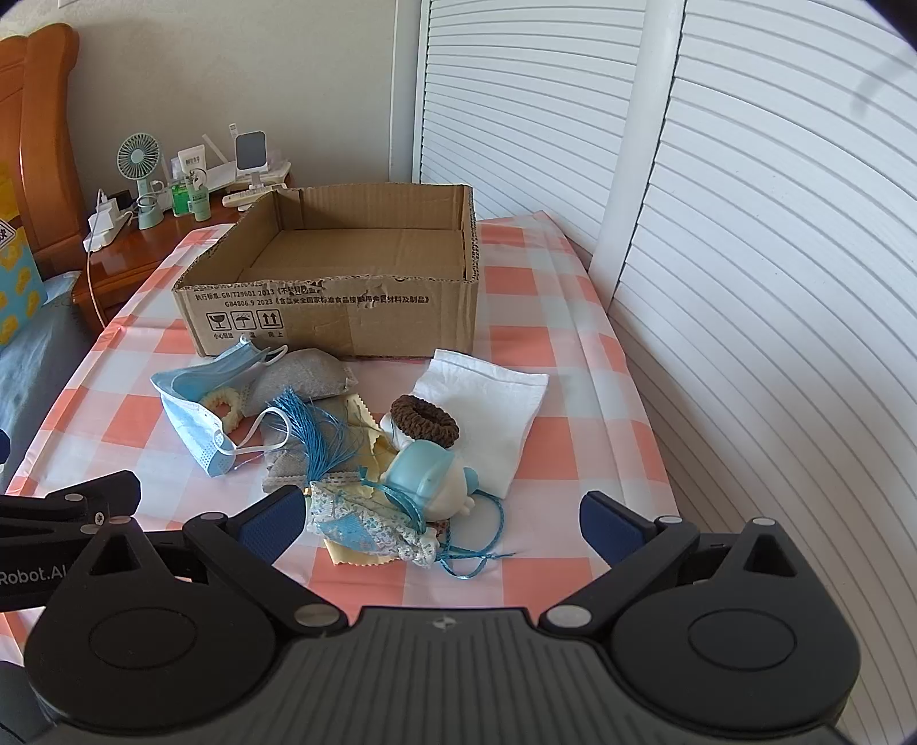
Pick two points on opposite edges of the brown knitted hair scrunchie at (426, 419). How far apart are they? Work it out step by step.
True size ≈ 5.0 cm
Edges: (391, 405), (457, 438)
Size in pixels = sqrt((457 - 391)^2 + (438 - 405)^2) = 74 px
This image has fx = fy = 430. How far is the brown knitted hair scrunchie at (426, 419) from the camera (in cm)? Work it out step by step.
Depth = focal length * true size / size in pixels = 430 * 5.0 / 74 = 29.1 cm
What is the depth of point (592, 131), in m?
0.436
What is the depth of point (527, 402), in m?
0.320
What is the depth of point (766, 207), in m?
0.246
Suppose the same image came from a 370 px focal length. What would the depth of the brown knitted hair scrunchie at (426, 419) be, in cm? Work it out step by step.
Depth = focal length * true size / size in pixels = 370 * 5.0 / 74 = 25.0 cm
